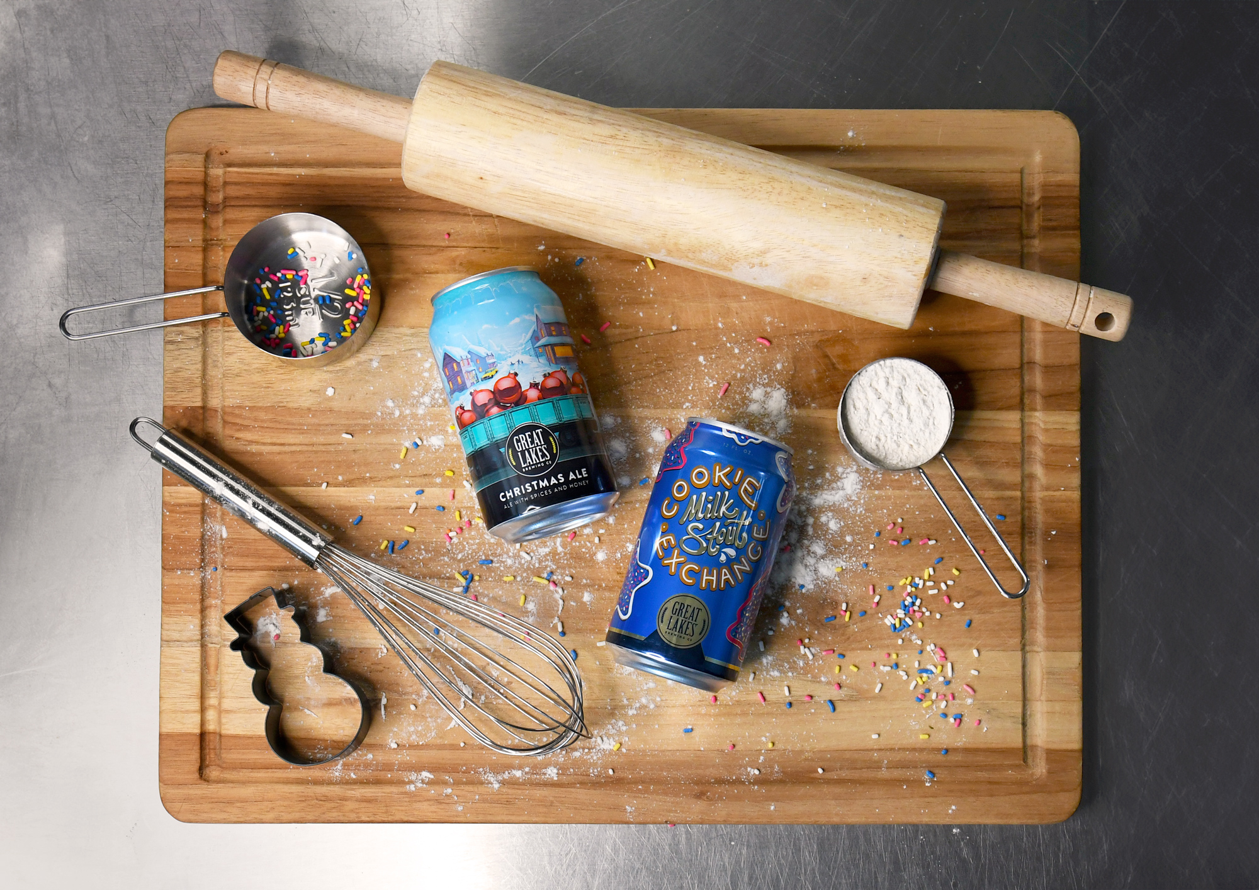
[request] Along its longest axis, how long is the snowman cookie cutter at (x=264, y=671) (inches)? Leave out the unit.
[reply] 3.5
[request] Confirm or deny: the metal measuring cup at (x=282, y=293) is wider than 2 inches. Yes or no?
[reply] yes
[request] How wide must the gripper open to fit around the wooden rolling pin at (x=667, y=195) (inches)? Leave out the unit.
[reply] 2.1
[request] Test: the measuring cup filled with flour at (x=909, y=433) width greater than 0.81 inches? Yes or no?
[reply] yes
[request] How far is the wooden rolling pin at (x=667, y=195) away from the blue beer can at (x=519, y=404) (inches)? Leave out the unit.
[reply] 4.4
